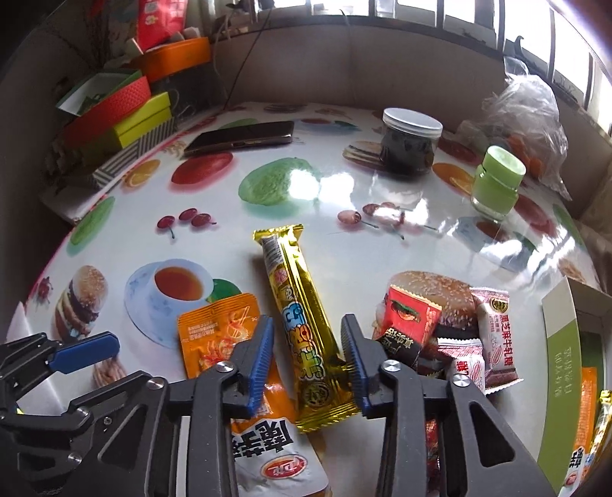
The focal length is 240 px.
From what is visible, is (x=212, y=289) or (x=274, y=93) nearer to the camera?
(x=212, y=289)

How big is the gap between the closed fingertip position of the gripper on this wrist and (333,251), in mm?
60

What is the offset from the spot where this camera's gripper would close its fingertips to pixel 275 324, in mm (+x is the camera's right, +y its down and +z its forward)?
(-18, 1, 5)

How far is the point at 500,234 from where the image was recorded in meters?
0.172

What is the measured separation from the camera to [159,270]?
0.535ft

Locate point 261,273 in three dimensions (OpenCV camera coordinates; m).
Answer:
(-0.030, 0.009, 0.158)

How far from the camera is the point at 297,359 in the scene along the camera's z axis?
0.105 meters

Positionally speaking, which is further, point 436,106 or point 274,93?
point 274,93

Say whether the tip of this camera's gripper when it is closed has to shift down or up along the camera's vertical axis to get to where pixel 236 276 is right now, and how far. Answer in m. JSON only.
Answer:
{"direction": "up", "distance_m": 0.025}

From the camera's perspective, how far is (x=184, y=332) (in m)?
0.124

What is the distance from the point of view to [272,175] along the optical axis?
0.765 feet

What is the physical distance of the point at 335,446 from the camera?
9.0 centimetres

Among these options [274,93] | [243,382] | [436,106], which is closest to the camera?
[243,382]

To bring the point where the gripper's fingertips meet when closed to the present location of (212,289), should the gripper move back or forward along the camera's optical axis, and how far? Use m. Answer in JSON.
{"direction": "forward", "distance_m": 0.022}

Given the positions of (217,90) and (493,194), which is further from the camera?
(217,90)

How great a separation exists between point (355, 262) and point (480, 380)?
11.3 centimetres

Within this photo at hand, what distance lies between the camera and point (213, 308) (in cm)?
13.2

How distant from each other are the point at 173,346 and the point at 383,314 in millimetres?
133

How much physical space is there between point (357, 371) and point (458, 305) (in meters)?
0.101

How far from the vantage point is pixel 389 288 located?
5.75 inches

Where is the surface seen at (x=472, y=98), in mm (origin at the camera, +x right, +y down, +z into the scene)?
(338, -328, 298)

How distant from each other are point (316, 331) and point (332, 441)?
60 millimetres

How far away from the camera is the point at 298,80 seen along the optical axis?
1.341ft

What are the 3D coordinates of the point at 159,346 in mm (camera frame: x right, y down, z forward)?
(-95, 56, 125)

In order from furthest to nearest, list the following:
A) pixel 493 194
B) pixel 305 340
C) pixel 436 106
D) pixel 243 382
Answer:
1. pixel 436 106
2. pixel 493 194
3. pixel 305 340
4. pixel 243 382

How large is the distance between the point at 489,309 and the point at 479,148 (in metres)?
0.333

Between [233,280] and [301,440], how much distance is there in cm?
10.9
